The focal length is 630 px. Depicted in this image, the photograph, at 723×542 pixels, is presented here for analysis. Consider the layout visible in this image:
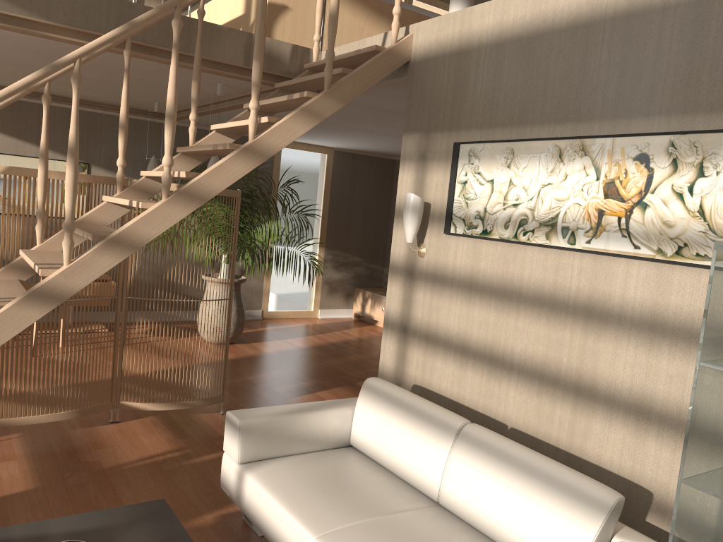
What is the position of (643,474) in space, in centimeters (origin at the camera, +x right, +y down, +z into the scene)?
(109, 79, 242)

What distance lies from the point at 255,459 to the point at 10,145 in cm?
529

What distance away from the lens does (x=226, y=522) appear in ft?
10.1

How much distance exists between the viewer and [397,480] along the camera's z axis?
282 centimetres

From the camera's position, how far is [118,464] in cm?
360

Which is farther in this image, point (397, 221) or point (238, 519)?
point (397, 221)

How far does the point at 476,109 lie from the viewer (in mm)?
3223

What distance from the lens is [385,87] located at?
13.4 ft

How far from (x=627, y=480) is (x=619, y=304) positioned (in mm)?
694

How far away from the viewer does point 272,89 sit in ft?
16.3

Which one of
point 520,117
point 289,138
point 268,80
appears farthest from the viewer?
point 268,80

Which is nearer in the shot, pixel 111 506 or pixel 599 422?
pixel 599 422

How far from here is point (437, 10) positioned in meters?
9.31

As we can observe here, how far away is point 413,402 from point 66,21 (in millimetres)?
2908

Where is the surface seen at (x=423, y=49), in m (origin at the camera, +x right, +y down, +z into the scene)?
(0.35, -1.27, 3.59)

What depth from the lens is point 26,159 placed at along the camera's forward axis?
21.7 feet

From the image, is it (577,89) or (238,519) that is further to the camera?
(238,519)

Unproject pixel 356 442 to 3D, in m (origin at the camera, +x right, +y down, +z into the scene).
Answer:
(-0.03, 0.86, 3.15)

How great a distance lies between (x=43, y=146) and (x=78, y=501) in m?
1.93

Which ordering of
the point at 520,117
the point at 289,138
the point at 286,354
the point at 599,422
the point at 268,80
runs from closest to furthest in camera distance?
the point at 599,422
the point at 520,117
the point at 289,138
the point at 268,80
the point at 286,354

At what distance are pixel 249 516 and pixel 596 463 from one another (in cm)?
150

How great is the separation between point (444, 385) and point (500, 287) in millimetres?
663

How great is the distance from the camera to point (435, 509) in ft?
8.47
